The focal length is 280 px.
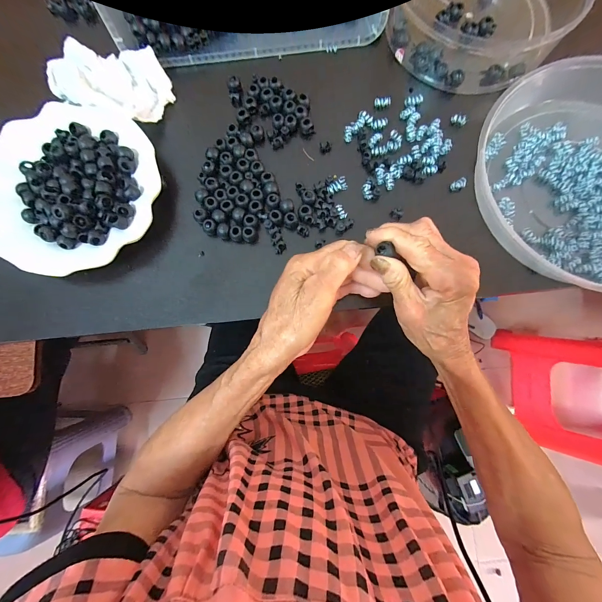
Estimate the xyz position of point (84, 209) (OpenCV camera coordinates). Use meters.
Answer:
(-0.208, -0.088, 0.268)

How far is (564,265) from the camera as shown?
0.901 ft

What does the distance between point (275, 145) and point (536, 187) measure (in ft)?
0.924

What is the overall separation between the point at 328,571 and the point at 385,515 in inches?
3.45

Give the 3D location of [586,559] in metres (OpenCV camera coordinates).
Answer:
(0.243, 0.220, 0.238)

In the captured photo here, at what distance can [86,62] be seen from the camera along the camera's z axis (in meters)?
0.306

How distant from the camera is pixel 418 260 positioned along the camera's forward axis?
217 millimetres

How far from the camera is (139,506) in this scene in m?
0.235

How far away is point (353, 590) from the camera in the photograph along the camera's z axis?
6.33 inches

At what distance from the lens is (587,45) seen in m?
0.349

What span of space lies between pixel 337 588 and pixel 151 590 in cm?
11.6

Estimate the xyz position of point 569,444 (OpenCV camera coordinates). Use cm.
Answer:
(71.0, 38.0, 73.8)

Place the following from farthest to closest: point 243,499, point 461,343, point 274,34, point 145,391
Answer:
point 145,391
point 274,34
point 461,343
point 243,499

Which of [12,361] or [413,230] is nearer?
[413,230]

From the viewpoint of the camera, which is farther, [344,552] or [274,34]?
[274,34]

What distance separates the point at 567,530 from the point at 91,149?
565mm

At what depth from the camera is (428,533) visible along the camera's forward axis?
216 millimetres

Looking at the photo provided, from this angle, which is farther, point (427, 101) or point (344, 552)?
point (427, 101)

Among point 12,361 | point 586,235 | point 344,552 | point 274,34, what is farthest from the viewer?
point 12,361

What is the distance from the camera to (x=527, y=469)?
0.245 m

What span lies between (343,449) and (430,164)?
0.329m

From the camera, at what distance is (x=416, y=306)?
224 millimetres

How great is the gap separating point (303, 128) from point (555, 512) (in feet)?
1.434
